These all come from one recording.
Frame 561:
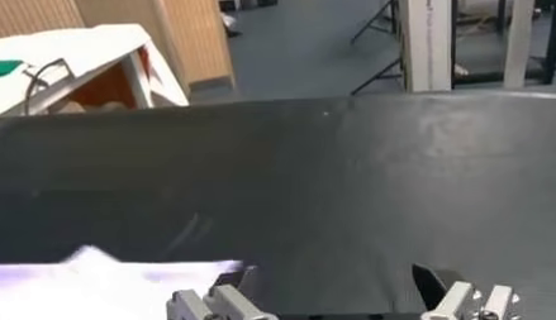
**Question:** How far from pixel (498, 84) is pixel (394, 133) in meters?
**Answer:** 2.02

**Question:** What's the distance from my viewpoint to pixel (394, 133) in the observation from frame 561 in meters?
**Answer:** 0.45

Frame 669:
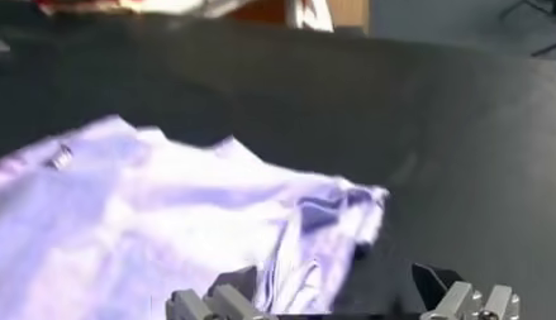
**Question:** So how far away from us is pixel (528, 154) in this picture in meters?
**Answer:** 0.36

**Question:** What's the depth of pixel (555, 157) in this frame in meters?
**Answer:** 0.35

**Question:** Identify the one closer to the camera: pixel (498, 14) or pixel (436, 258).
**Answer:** pixel (436, 258)

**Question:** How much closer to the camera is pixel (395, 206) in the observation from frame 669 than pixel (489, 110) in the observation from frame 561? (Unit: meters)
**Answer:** 0.10

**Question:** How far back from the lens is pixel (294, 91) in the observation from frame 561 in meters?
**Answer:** 2.63

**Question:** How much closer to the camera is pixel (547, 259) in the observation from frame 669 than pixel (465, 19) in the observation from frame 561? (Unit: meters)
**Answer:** 2.85

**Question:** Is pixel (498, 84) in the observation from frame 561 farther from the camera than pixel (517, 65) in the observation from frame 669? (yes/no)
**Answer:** yes

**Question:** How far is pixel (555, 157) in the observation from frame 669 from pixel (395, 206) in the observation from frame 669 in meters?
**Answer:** 0.15

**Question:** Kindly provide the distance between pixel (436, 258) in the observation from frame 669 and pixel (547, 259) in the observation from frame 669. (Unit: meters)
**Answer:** 0.07

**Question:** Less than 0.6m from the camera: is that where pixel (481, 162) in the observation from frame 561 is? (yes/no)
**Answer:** yes

